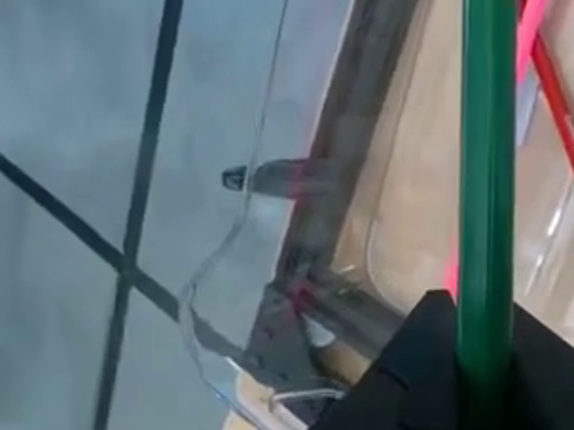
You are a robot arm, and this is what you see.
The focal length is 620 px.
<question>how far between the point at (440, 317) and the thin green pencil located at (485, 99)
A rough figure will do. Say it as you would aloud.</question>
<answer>Three centimetres</answer>
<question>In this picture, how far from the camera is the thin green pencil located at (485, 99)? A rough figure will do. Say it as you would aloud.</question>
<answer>Seven centimetres</answer>
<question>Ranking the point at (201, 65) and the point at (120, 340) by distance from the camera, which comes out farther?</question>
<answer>The point at (120, 340)</answer>
